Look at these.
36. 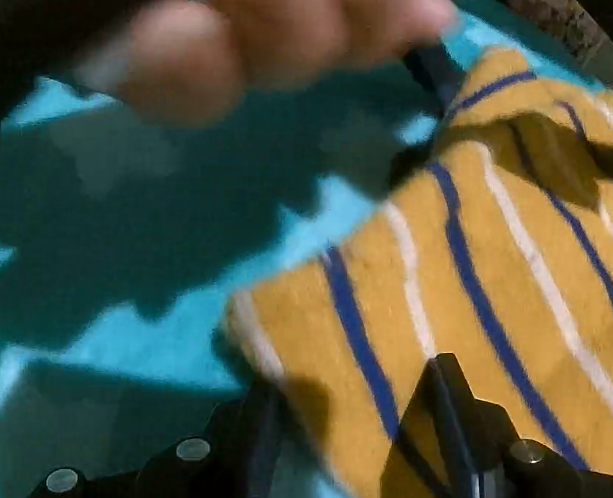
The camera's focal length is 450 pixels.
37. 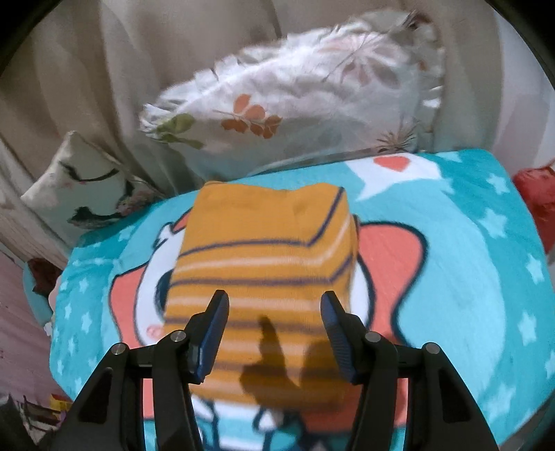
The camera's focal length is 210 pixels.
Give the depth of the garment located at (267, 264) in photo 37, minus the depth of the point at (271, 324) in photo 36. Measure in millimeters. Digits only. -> 83
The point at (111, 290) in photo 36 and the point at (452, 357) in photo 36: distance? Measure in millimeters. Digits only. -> 97
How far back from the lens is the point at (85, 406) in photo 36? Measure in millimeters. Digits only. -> 105
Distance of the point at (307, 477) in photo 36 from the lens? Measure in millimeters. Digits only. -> 107
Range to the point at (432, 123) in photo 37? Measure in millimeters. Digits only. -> 244
